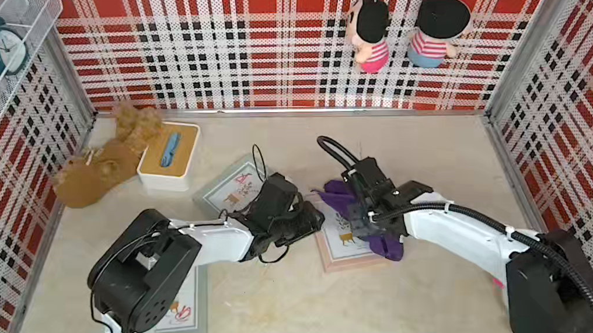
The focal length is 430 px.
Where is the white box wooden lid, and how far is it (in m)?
(150, 173), 1.053 m
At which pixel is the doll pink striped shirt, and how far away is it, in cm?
(368, 20), 95.9 cm
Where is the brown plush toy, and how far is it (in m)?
(86, 176), 0.990 m
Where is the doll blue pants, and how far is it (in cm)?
(440, 17), 94.2 cm
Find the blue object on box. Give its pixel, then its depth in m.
(174, 138), 1.125 m
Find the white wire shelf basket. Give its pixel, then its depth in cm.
(31, 10), 92.2 cm
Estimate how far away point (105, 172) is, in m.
0.971
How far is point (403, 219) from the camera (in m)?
0.640
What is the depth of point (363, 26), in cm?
95.3
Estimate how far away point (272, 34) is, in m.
1.094
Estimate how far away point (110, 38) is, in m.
1.089
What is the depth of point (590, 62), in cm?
90.2
